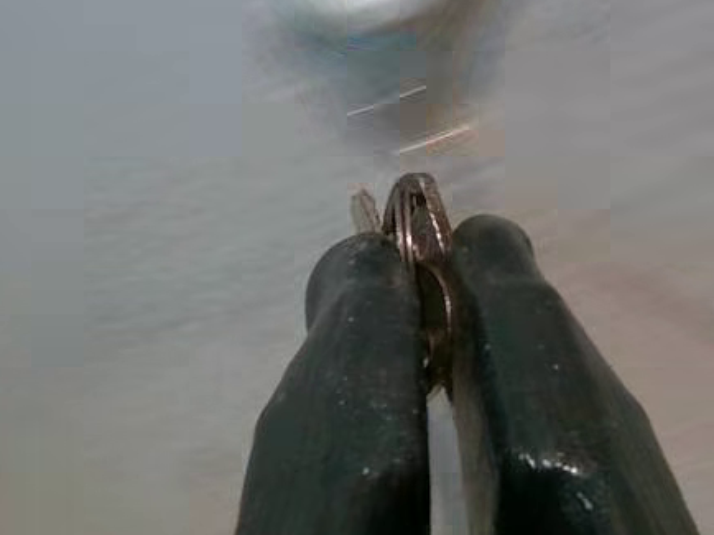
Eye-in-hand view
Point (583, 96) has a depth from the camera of 11.1 cm.
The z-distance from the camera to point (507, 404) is 6.4 cm.
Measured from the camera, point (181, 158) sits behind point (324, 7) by 3.1 cm.
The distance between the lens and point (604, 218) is 11.5 cm.
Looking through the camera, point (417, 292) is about 8.4 cm away.
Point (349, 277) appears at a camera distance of 8.4 cm.
